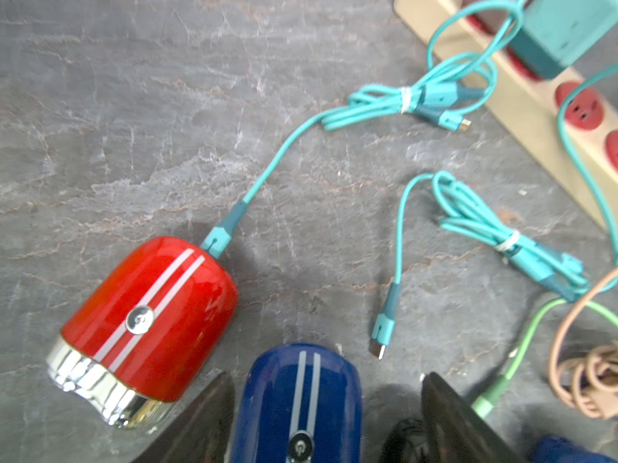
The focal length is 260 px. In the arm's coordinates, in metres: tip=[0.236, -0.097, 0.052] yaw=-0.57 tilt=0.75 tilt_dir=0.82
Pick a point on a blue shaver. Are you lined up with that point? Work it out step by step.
Blue shaver: pixel (302, 401)
Spot straight below the gripper: (321, 368)
Error right in the picture: about -0.008 m
Error up in the picture: about -0.011 m
Picture right, in the arm's axes = (cos(yaw), sin(yaw)) = (cos(-0.57), sin(-0.57)) = (0.842, -0.540)
Picture up, in the arm's axes = (-sin(yaw), cos(yaw)) = (0.540, 0.842)
Move = error right * picture right + error up * picture up = -0.008 * (0.842, -0.540) + (-0.011) * (0.540, 0.842) = (-0.013, -0.005) m
Target = tip + move = (0.236, -0.097) + (-0.013, -0.005) = (0.223, -0.102) m
Length of the move = sqrt((-0.013)^2 + (-0.005)^2) = 0.014 m
Lined up (within 0.02 m)? 0.014 < 0.02, so yes
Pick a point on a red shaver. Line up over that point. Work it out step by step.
Red shaver: pixel (150, 316)
Spot straight below the gripper: (321, 368)
Error right in the picture: about -0.073 m
Error up in the picture: about 0.021 m
Picture right, in the arm's axes = (cos(yaw), sin(yaw)) = (cos(-0.57), sin(-0.57)) = (0.842, -0.540)
Picture up, in the arm's axes = (-sin(yaw), cos(yaw)) = (0.540, 0.842)
Move = error right * picture right + error up * picture up = -0.073 * (0.842, -0.540) + 0.021 * (0.540, 0.842) = (-0.050, 0.057) m
Target = tip + move = (0.236, -0.097) + (-0.050, 0.057) = (0.186, -0.040) m
Length of the move = sqrt((-0.050)^2 + 0.057^2) = 0.076 m
Lined up before the move (within 0.02 m)? 0.076 >= 0.02, so no
